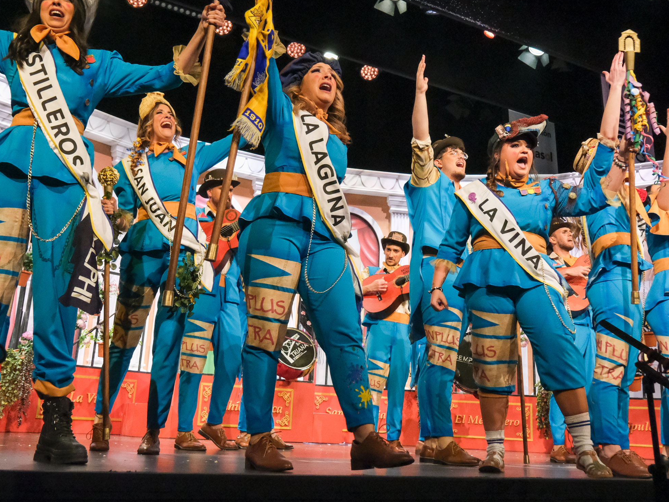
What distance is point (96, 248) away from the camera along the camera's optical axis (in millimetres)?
3870

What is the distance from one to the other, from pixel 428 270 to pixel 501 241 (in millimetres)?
1055

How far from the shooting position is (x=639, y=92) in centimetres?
428

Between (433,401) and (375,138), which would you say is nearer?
(433,401)

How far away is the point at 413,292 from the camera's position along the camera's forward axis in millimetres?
4545

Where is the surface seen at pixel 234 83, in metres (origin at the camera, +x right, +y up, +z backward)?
(-0.44, 0.73, -3.00)

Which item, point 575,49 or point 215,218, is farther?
point 575,49

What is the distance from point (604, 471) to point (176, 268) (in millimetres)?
2185

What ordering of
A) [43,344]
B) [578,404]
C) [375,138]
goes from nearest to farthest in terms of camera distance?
[43,344], [578,404], [375,138]

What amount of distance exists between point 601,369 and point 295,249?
7.21 feet

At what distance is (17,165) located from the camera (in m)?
2.70

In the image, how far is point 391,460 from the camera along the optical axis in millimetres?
2619

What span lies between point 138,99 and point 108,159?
3.76 ft

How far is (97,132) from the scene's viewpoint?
37.0 feet

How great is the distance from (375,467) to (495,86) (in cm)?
671

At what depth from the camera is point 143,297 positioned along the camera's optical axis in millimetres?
3916

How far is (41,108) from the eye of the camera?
2.78m

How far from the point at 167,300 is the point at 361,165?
10.5 meters

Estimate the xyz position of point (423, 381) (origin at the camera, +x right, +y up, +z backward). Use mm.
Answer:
(565, -820, -4326)

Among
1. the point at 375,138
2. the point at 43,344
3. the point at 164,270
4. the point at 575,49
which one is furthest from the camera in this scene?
the point at 375,138

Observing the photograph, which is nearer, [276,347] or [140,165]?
[276,347]

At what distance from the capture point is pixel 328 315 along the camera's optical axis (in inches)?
113

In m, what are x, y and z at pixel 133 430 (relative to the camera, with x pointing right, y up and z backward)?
(-1.79, -1.61, -6.21)
